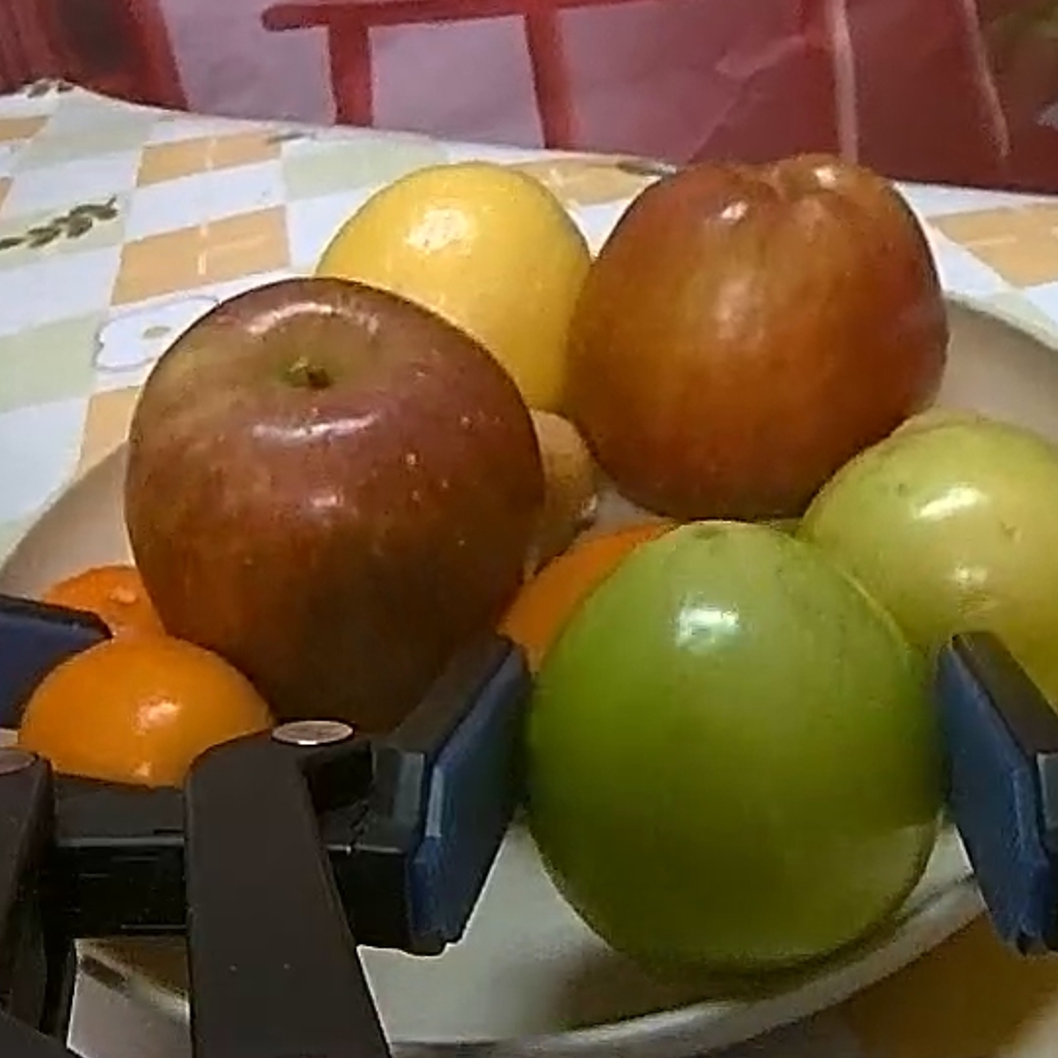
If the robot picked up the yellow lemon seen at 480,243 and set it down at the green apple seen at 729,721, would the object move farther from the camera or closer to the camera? closer
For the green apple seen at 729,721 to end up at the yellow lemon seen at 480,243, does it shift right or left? left
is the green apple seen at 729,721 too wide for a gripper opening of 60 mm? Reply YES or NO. NO.
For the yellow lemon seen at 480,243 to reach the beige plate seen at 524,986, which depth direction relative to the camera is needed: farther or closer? closer
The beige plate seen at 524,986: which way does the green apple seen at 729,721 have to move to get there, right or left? left
